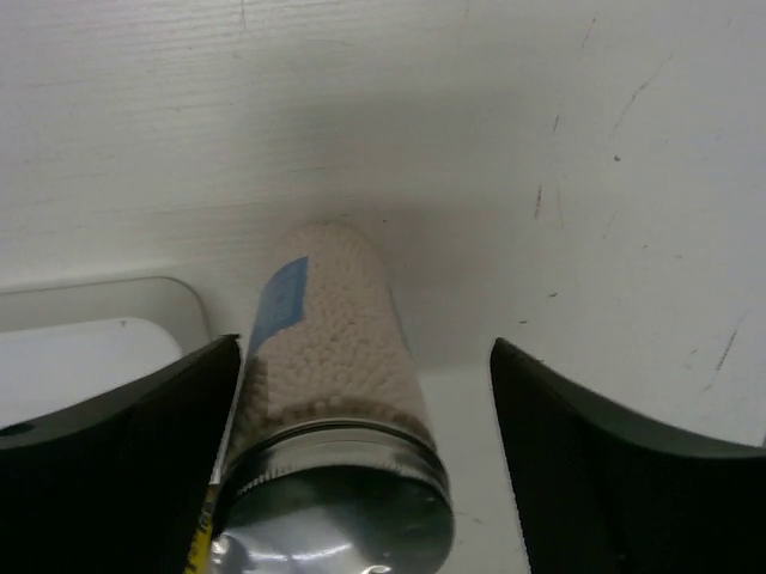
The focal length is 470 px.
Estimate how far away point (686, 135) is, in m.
0.226
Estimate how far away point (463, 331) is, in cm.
26.6
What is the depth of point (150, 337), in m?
0.238
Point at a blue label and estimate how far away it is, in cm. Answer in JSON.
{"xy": [280, 307], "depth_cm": 15.8}
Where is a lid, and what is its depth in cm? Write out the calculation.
Pixel: (339, 496)
Edges: (220, 496), (448, 496)
Size in pixels = 448 - 220 = 228 px
True size ≈ 5.0 cm
Depth = focal length × true size / size in pixels = 470 × 5.0 / 228 = 10.3 cm
